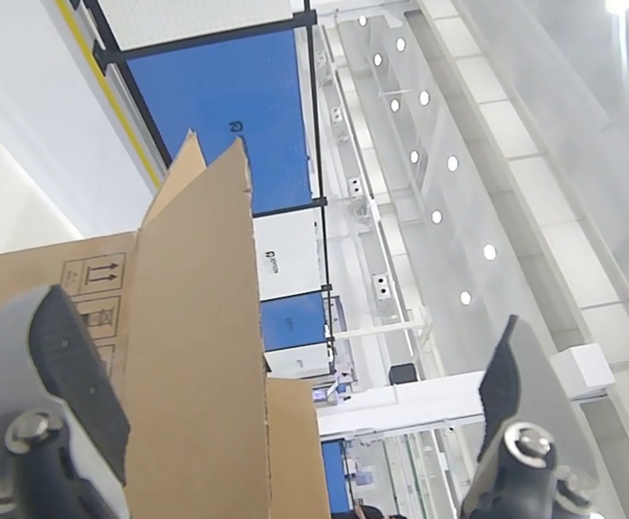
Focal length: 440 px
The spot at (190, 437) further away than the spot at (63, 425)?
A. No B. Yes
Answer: B
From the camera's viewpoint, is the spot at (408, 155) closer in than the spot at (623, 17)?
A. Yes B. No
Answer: B
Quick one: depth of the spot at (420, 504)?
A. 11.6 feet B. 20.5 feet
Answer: B
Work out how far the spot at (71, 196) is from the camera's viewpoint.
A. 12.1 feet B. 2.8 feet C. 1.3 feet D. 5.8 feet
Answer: D
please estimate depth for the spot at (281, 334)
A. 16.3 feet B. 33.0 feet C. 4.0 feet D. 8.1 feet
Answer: A
